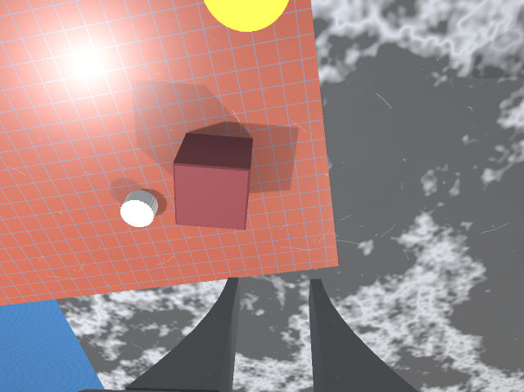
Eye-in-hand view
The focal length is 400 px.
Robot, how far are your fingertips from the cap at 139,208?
Close to 19.0 centimetres.
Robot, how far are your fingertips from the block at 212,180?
Close to 12.1 centimetres.
